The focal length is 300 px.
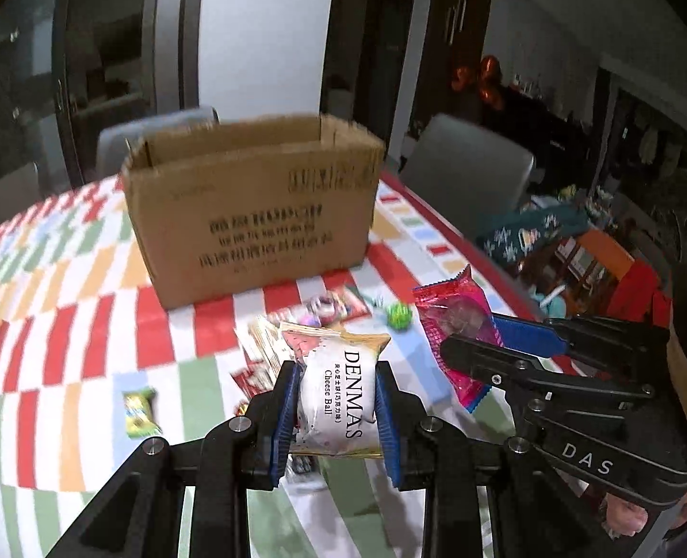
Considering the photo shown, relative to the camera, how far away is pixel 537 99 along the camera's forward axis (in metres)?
2.308

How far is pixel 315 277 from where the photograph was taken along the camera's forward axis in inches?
12.95

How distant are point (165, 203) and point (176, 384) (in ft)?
0.492

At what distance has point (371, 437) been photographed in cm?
10.1

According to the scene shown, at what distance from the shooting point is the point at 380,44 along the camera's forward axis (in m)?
2.402

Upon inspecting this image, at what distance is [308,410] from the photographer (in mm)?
98

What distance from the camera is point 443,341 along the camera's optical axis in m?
0.143

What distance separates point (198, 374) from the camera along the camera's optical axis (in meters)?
0.222

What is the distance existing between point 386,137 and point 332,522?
10.123 feet

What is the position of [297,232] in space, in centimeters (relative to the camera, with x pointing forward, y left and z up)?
(27.2, 4.3, 4.4)

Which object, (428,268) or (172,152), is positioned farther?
(428,268)

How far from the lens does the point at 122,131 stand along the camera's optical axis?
0.554 m

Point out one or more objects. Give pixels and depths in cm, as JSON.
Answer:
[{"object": "open-topped cardboard box", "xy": [253, 209], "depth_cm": 23.5}, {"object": "yellow-green candy", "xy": [139, 412], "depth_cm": 17.3}, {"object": "striped tablecloth", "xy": [99, 352], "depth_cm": 21.2}, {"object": "red packet", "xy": [452, 311], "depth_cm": 14.2}]

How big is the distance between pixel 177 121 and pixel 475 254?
77.7cm

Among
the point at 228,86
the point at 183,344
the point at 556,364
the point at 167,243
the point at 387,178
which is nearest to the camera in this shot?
the point at 167,243

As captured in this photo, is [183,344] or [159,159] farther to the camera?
[159,159]

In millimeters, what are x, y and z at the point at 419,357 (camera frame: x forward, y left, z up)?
(266, -73, -74)

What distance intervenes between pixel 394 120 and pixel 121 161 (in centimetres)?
255.1
